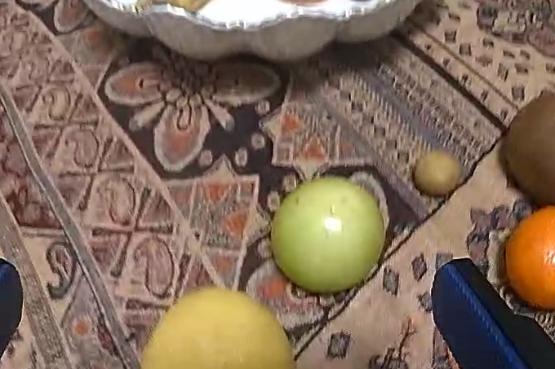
Is the small yellowish fruit located at (437, 172) or the green apple the larger object in real life?
The green apple
Starting from the small yellowish fruit located at (437, 172), which way in the image do you go to reach the yellow round fruit located at (219, 368): up or down?
Down
With the patterned cloth located at (37, 137) as the goal, is the required motion of the green apple to the left or to the right in the image?
Left
The small yellowish fruit located at (437, 172) is fixed in place; which horizontal direction should the yellow round fruit located at (219, 368) be shifted to reach it?
Right
camera-relative depth of the yellow round fruit located at (219, 368) versus the patterned cloth located at (37, 137): farther or closer?
Closer
Which way, closer to the camera or farther from it, must the patterned cloth located at (37, 137) be carried to arrive at the green apple?
Closer
On the screen, which way vertically is the patterned cloth located at (37, 137) from the yellow round fruit located at (219, 368)? Up or down?
Up
